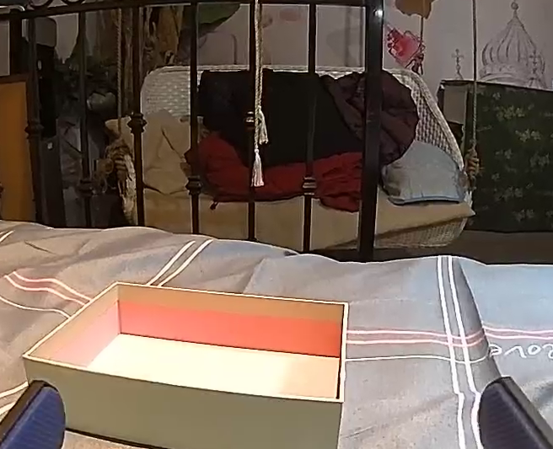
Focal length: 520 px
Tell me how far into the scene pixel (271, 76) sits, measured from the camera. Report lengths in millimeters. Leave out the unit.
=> 1838
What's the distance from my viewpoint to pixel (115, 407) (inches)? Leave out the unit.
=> 11.3
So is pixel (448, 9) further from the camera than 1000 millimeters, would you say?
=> yep
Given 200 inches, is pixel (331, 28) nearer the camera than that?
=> yep
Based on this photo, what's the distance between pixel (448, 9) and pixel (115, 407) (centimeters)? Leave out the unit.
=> 281.4
